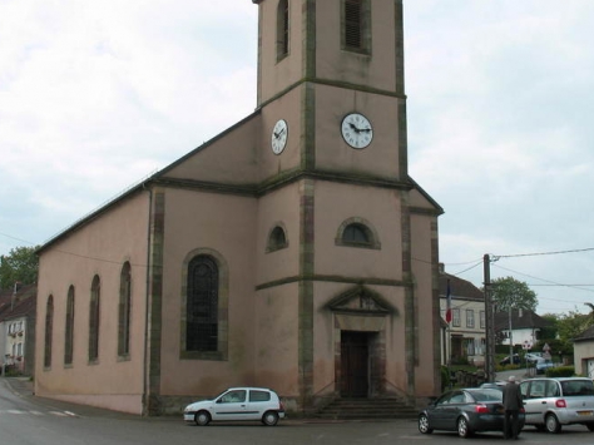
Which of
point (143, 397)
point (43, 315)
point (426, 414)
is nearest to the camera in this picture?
point (426, 414)

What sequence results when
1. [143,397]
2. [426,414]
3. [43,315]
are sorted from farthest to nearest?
[43,315] → [143,397] → [426,414]

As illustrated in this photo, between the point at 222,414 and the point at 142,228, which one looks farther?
the point at 142,228

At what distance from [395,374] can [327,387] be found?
2.79 meters

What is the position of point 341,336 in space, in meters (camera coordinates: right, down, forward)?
(1.57, 4.03, 33.57)

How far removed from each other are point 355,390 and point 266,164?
9.29m

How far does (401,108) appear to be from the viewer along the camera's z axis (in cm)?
3652

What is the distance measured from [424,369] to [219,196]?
1043 cm

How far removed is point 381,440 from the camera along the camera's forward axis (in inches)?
883

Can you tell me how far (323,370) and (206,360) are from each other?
462 centimetres

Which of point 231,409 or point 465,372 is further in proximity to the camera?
point 465,372

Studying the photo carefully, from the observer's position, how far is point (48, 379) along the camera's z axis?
49.4m

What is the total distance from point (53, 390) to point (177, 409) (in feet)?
54.7

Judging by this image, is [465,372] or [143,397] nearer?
[143,397]

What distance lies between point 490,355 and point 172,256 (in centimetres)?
1195

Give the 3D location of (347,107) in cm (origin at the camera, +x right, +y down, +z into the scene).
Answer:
(191, -435, 3535)

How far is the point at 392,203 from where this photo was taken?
116 feet

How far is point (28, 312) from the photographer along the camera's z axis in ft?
258

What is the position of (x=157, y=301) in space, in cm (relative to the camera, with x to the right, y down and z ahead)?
(-497, 280, 3374)

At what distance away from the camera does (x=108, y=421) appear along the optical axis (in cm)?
3017

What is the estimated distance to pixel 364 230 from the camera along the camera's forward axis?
34759mm

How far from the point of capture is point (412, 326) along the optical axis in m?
34.3

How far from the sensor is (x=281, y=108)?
119 feet
